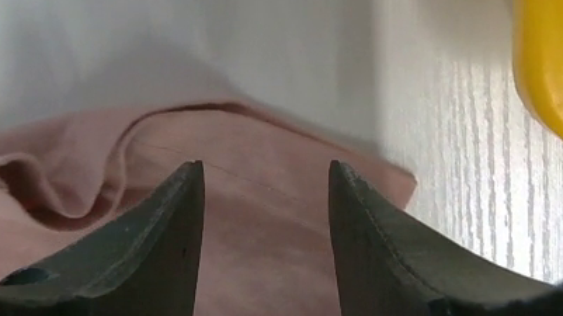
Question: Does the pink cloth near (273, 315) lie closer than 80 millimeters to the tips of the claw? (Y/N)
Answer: Y

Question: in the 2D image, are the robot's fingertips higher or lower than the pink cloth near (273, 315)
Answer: higher

